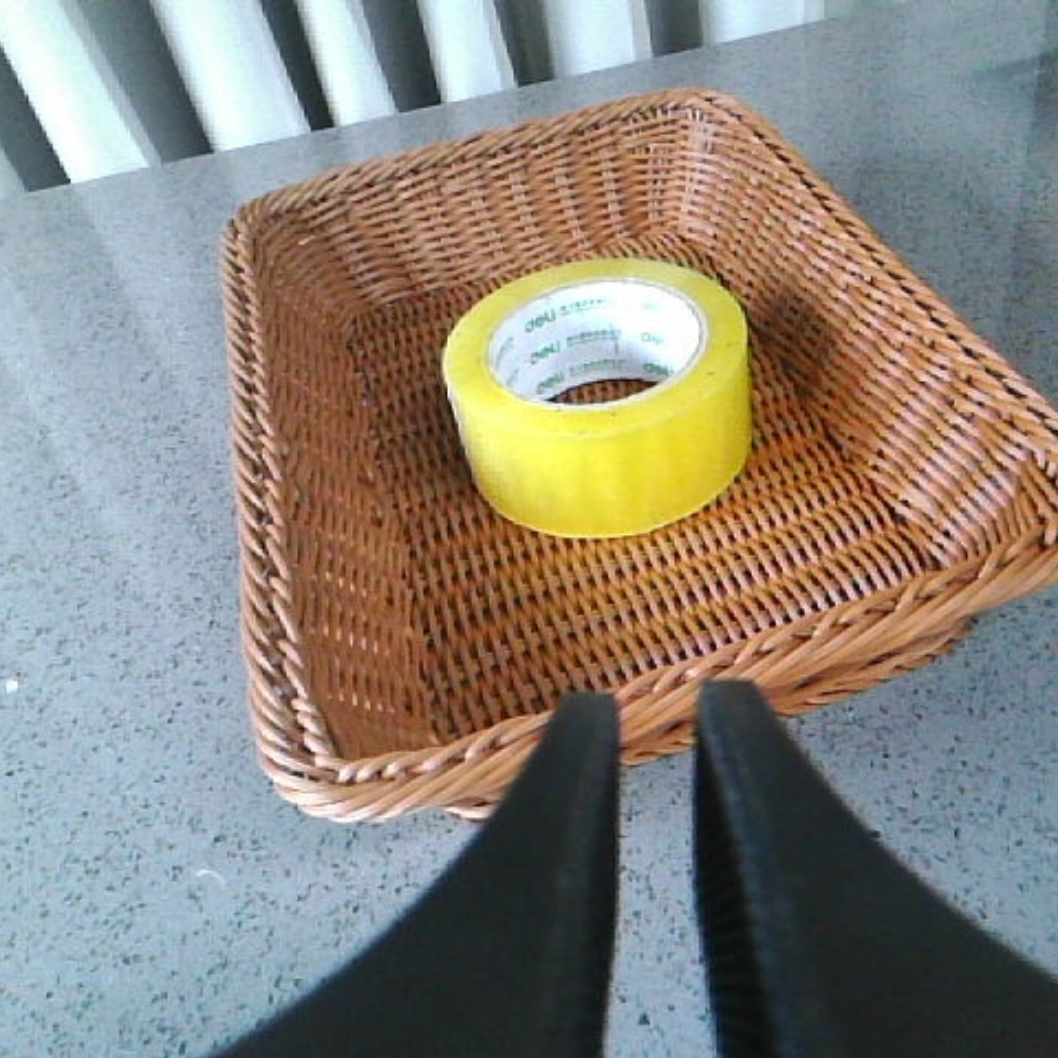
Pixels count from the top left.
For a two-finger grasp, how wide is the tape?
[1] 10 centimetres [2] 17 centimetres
1
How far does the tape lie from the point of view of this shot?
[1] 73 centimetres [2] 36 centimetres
2
